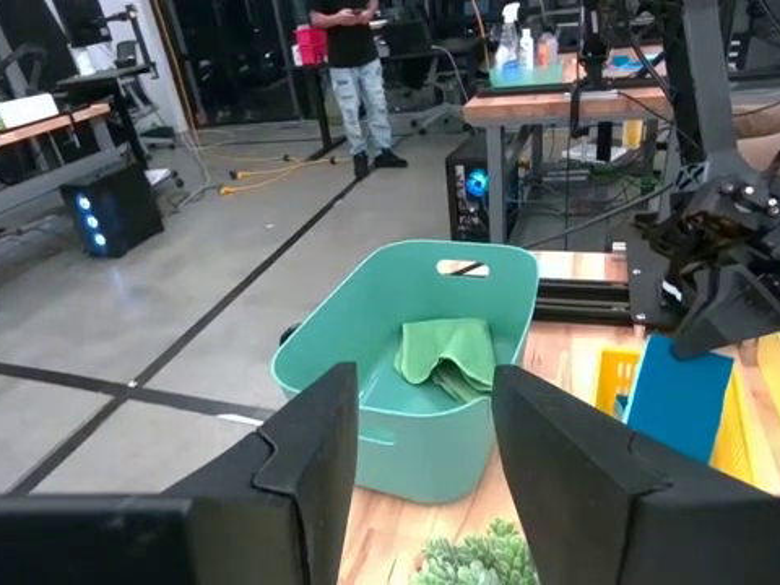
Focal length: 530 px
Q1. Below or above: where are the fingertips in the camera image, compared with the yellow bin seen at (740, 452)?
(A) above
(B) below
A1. (A) above

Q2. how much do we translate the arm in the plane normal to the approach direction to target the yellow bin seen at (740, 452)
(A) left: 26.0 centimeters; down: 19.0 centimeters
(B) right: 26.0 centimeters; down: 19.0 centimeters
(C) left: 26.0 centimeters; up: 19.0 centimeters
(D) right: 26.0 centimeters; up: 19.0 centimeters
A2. (B) right: 26.0 centimeters; down: 19.0 centimeters

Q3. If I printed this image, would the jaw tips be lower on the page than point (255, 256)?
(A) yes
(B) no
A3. (A) yes

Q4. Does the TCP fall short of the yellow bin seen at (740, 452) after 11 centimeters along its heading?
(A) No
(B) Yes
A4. (B) Yes

